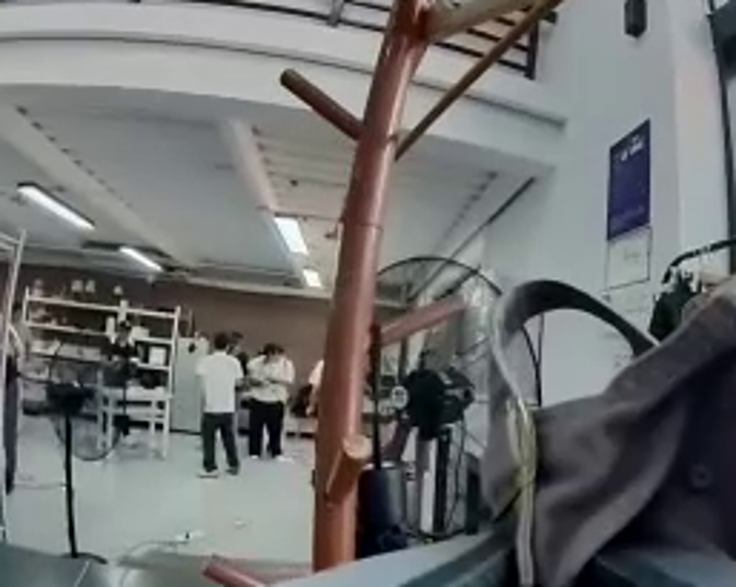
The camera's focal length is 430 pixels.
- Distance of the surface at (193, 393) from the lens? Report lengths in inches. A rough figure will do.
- Approx. 258 inches.
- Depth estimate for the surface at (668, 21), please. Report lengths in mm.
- Approx. 1302 millimetres.
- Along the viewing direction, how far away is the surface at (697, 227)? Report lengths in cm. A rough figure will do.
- Approx. 114 centimetres.
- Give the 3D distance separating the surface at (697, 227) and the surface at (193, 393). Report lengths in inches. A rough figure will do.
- Approx. 265 inches.
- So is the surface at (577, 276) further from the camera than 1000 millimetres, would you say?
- Yep.
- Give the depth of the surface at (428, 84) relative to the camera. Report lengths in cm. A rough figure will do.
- Approx. 231 centimetres.
